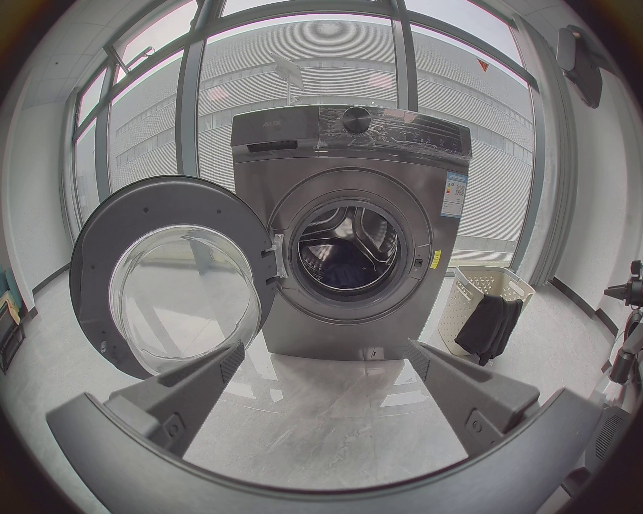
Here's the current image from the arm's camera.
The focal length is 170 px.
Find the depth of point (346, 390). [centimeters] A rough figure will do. 53 centimeters.
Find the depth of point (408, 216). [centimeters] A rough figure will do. 39 centimeters.
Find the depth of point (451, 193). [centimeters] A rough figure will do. 35 centimeters.
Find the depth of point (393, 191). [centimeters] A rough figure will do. 37 centimeters.
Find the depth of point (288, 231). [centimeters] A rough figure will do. 44 centimeters.
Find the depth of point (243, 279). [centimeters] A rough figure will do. 31 centimeters.
